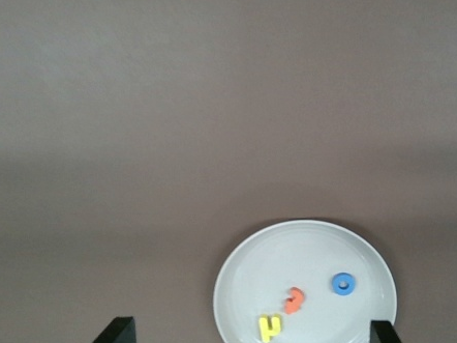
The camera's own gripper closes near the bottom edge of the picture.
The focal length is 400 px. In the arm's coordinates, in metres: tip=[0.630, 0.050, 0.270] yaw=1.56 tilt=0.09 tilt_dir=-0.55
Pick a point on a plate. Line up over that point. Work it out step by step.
Plate: pixel (306, 255)
Spot straight below the gripper: (281, 190)
Offset right in the picture ≈ 0.027 m
Offset up in the picture ≈ -0.073 m
Picture right, in the arm's axes = (cos(yaw), sin(yaw)) = (cos(1.56), sin(1.56)) = (0.011, 1.000)
Picture up, in the arm's axes = (-sin(yaw), cos(yaw)) = (-1.000, 0.011)
Move = offset right × picture right + offset up × picture up = 0.027 × (0.011, 1.000) + (-0.073) × (-1.000, 0.011) = (0.073, 0.026) m
Goal = tip + move = (0.630, 0.050) + (0.073, 0.026) = (0.703, 0.076) m
Length of the move = √(0.073² + 0.026²) = 0.077 m
Lined up to begin with (within 0.02 m)? 0.077 ≥ 0.02, so no
